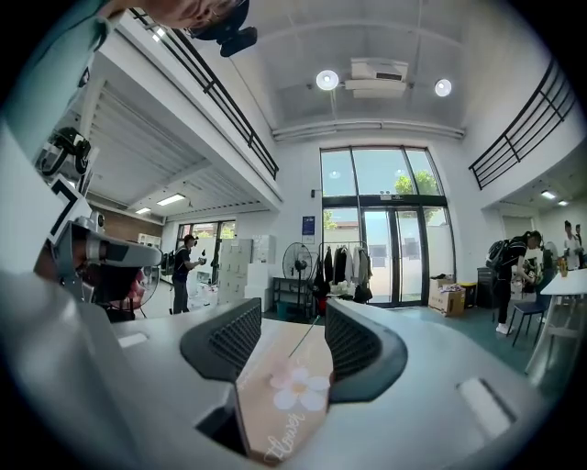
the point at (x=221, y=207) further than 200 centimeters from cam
yes

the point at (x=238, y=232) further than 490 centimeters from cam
no

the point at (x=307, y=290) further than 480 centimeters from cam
no

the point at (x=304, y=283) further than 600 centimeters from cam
no

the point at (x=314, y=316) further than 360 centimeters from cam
no

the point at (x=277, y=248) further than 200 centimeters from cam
yes

